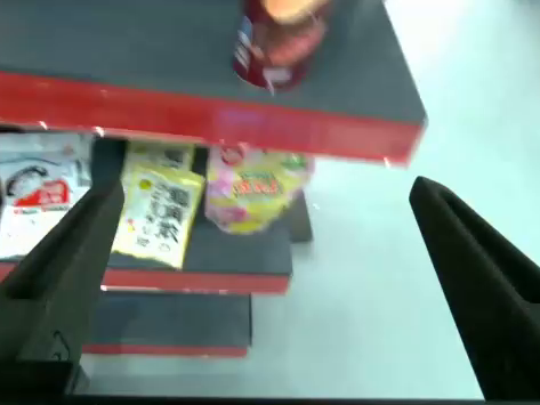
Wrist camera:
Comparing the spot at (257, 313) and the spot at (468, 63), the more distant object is the spot at (468, 63).
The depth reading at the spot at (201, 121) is 0.33 meters.
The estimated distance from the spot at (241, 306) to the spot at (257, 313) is 0.14 meters.
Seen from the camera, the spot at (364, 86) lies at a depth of 0.37 meters.
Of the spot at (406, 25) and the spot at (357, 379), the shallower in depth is the spot at (357, 379).
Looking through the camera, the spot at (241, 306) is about 1.10 meters away.
